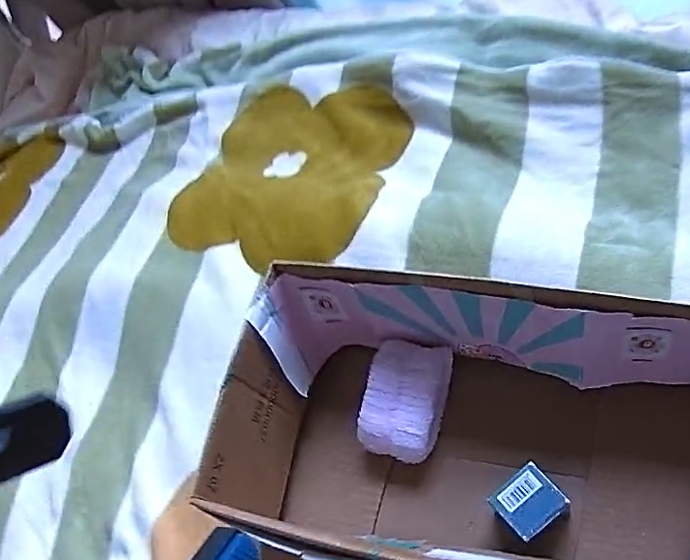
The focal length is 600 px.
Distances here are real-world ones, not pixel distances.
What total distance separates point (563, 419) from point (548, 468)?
0.036 metres

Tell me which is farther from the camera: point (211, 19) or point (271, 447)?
point (211, 19)

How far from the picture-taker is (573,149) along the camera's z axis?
1.671 ft

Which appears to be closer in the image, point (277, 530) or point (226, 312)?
point (277, 530)

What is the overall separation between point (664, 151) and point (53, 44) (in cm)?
102.7

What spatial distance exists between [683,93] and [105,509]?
0.646 m

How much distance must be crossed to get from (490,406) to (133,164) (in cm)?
58.7

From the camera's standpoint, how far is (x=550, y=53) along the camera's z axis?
55.3cm

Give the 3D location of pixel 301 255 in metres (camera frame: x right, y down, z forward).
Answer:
(-0.039, -0.022, 0.524)

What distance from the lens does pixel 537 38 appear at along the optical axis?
1.867 ft

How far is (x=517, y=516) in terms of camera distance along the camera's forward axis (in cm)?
32.8

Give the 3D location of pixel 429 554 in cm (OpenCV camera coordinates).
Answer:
(4.1, 14.7, 29.4)

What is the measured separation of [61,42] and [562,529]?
1.113 m

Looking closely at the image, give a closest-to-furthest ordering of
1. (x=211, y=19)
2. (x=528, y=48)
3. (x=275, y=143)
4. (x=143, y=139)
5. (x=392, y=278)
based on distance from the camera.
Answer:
(x=392, y=278) < (x=528, y=48) < (x=275, y=143) < (x=143, y=139) < (x=211, y=19)

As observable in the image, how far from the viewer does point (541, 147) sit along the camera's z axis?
0.522 metres

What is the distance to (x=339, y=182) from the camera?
0.561 meters

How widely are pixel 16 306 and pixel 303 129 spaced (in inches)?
15.50

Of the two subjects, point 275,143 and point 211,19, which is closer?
point 275,143

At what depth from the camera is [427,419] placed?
39.1 centimetres

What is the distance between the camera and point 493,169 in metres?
0.526

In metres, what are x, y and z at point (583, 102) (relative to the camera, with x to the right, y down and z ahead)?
(0.217, -0.176, 0.520)

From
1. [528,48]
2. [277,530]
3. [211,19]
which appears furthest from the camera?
[211,19]

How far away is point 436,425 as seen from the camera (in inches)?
15.65
